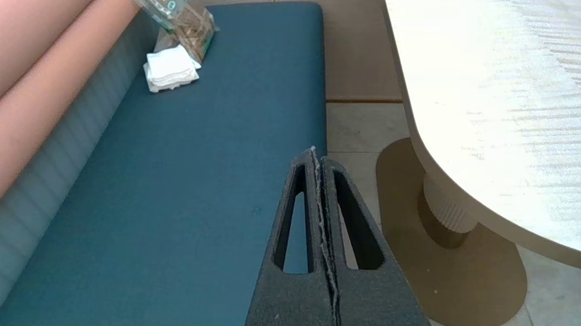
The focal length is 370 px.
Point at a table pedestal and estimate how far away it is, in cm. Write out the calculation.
Position in the image: (460, 262)
Edge pixels: (378, 186), (509, 319)
Size in the image = sqrt((509 - 378)^2 + (319 - 186)^2) = 187 px
Real size: about 58.3 cm
Depth = focal length * real size / size in the image = 370 * 58.3 / 187 = 115.4 cm
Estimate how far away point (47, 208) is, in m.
0.772
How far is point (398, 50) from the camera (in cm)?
49.4
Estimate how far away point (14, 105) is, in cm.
61.8
